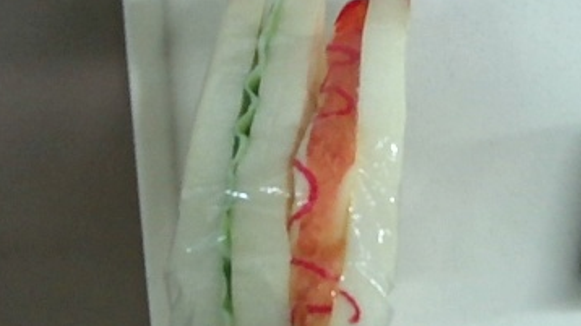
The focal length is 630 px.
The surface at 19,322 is 0 inches above the work surface.
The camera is 9 inches above the work surface.
